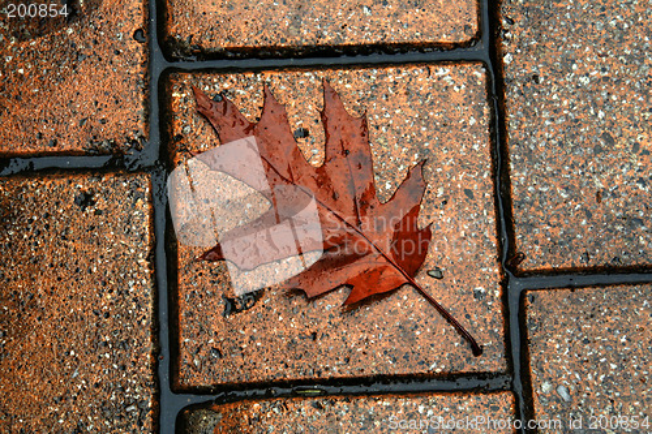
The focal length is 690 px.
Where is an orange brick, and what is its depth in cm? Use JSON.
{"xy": [359, 413], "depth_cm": 25.5}
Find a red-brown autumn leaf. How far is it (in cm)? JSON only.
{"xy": [339, 201], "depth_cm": 24.6}
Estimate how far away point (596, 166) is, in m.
0.259
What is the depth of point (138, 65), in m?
0.262
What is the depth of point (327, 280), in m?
0.252
